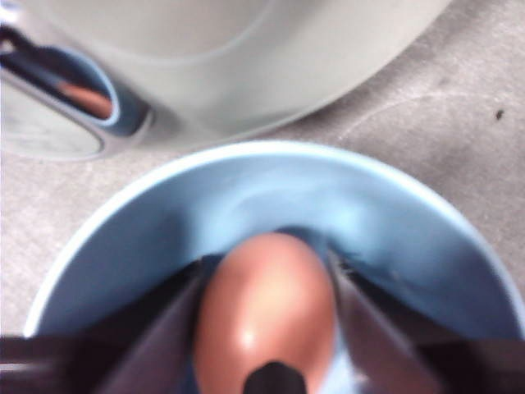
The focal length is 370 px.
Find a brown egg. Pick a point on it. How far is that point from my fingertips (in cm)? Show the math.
Where the fingertips would meet: pixel (268, 267), depth ≈ 13.4 cm
Brown egg: pixel (267, 311), depth ≈ 10.2 cm
Forward = object depth − fingertip depth = 10.2 − 13.4 = -3.2 cm
Right of the fingertips ≈ 0.0 cm
Down from the fingertips ≈ 0.6 cm
Distance = √(forward² + right² + down²) = √((-3.2)² + 0.0² + 0.6²) = 3.3 cm
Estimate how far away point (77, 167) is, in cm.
16.0
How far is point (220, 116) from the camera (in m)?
0.098
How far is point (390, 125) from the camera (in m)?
0.147
